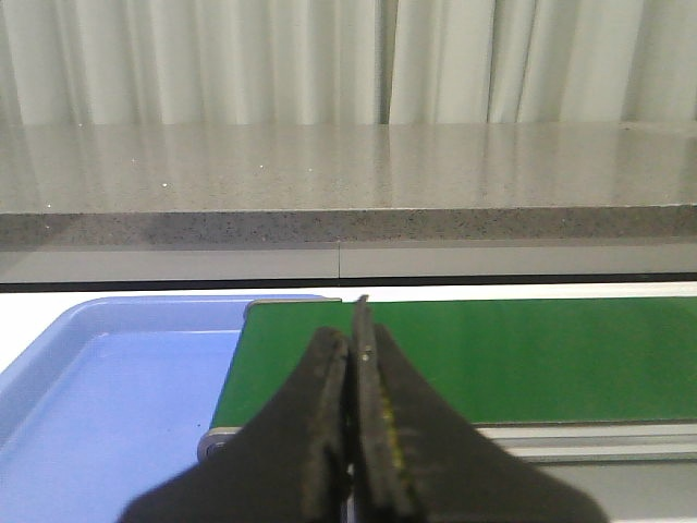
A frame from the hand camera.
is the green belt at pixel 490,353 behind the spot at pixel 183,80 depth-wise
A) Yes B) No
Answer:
B) No
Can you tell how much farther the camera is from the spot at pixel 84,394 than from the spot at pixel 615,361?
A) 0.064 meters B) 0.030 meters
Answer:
A) 0.064 meters
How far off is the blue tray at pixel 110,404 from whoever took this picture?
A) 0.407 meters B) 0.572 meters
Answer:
A) 0.407 meters
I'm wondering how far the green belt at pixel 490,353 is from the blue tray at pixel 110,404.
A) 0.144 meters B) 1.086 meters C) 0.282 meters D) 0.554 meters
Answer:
C) 0.282 meters
